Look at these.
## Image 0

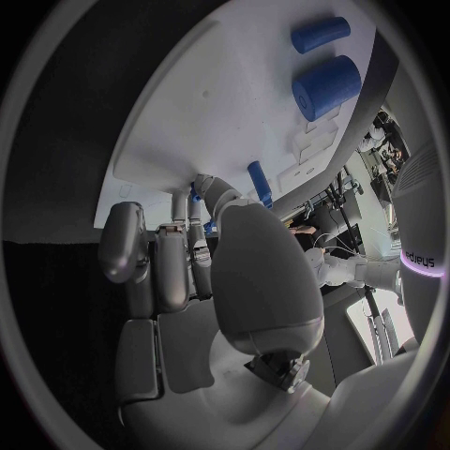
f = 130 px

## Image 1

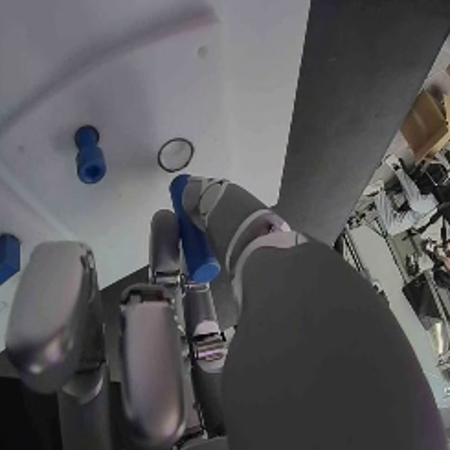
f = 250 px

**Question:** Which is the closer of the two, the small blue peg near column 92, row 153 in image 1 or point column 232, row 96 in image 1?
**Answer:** small blue peg near column 92, row 153 in image 1

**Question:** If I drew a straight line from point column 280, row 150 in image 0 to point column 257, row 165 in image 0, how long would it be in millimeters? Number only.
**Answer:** 53

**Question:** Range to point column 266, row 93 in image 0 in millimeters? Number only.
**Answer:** 77

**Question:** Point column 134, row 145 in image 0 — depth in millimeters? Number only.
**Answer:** 65

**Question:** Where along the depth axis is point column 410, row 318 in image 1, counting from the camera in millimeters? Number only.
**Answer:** 2629

